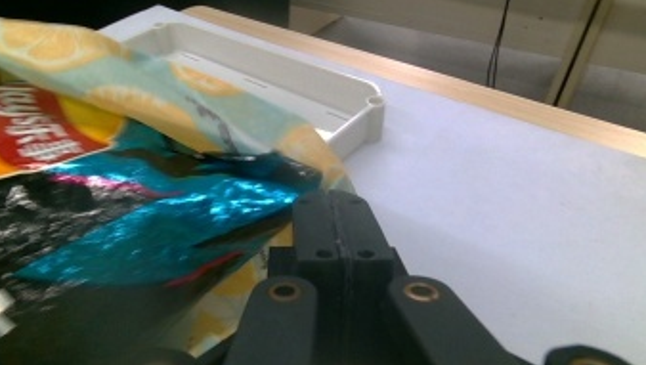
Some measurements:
Figure out the depth difference between point [606, 29] and the closer point [467, 192]
approx. 941 millimeters

Depth reading at point [203, 46]?
approx. 494 millimeters

Of the packet at [77, 228] and point [421, 150], which is a longer way from the camera?
point [421, 150]

Let me know the depth of point [618, 237].
approx. 283 millimeters

Say how far point [203, 46] is from the packet at [77, 228].
approx. 435 millimeters

What's the distance from my viewpoint to point [274, 308]?
approx. 65 millimeters

